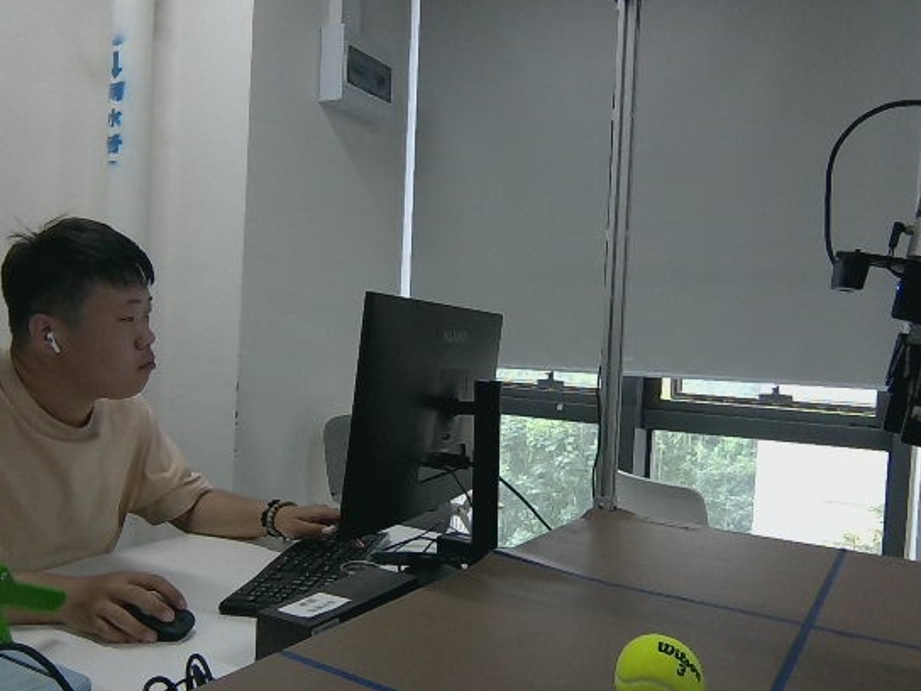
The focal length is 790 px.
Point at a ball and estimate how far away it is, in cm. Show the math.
Position in the image: (661, 673)
Edges: (617, 661), (705, 686)
Size in pixels = √((705 - 617)² + (686 - 661)²) = 91 px
Real size ≈ 6.8 cm
Distance from the camera = focal length · real size / size in pixels = 790 · 6.8 / 91 = 59.0 cm
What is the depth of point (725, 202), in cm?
250.8
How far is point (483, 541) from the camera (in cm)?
118.0
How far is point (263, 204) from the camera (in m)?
2.308
